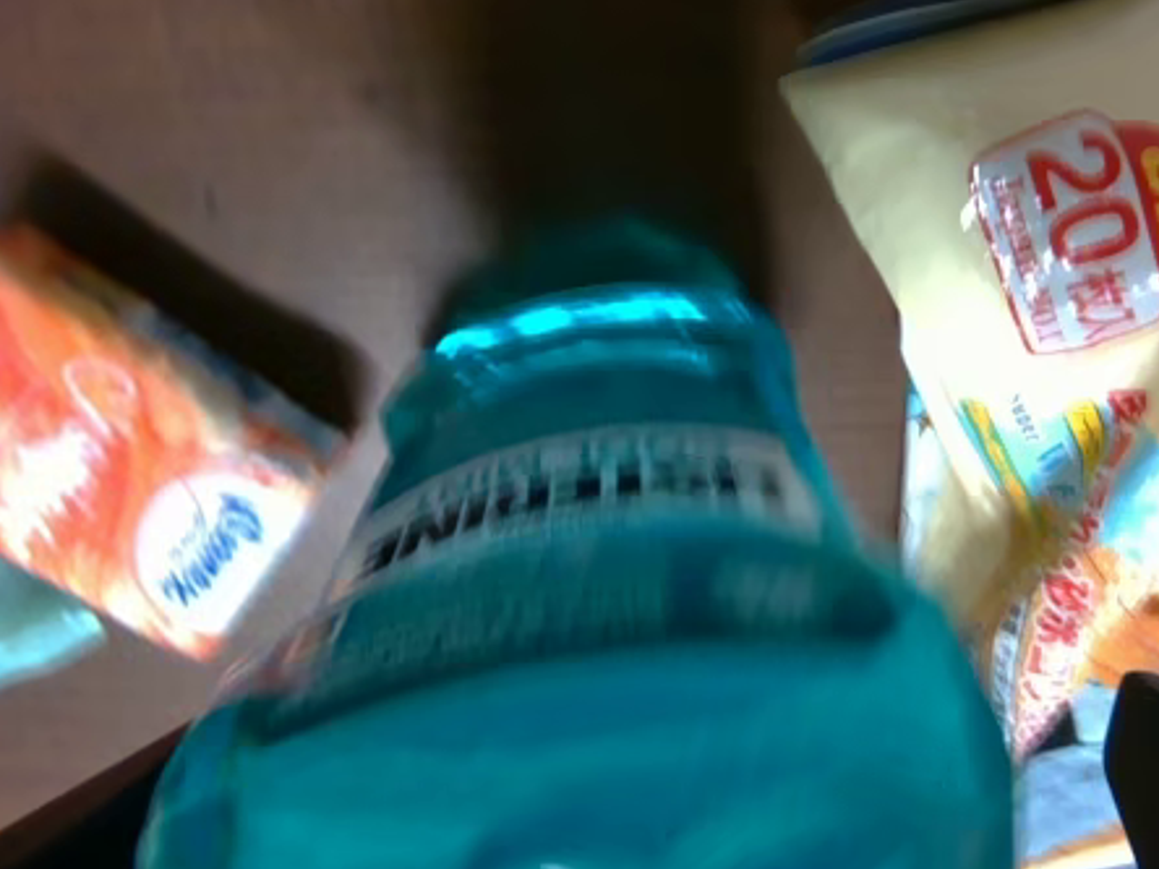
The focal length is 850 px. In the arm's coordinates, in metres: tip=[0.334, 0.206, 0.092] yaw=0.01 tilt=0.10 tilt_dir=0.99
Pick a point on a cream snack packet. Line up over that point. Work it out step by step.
Cream snack packet: at (1149, 173)
Where the gripper would land: (634, 459)
Gap right in the picture ≈ 0.072 m
Gap up in the picture ≈ 0.063 m
Picture right, in the arm's axes = (cos(yaw), sin(yaw)) = (cos(0.01), sin(0.01)) = (1.000, 0.010)
Picture up, in the arm's axes = (-sin(yaw), cos(yaw)) = (-0.010, 1.000)
Move = gap right · picture right + gap up · picture up = 0.072 · (1.000, 0.010) + 0.063 · (-0.010, 1.000) = (0.071, 0.064) m
Goal = tip + move = (0.334, 0.206) + (0.071, 0.064) = (0.405, 0.270) m
Distance to move = √(0.071² + 0.064²) = 0.096 m
Already lined up (within 0.02 m)? 0.096 ≥ 0.02, so no
